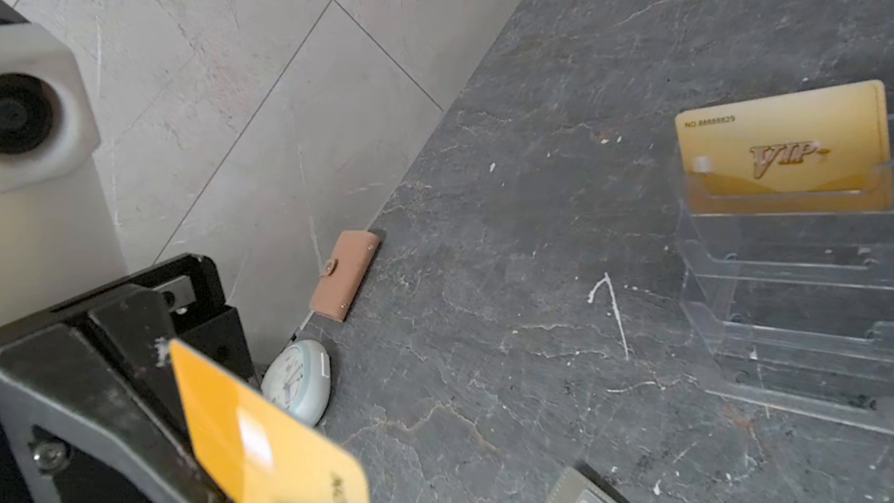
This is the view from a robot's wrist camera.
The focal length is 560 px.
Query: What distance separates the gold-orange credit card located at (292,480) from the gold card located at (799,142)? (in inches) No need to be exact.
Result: ~11 in
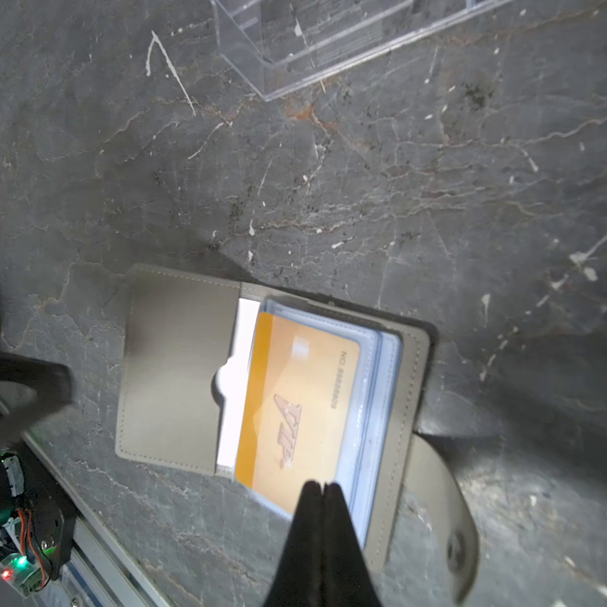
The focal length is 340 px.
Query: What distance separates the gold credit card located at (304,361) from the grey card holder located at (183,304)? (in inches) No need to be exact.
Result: ~3 in
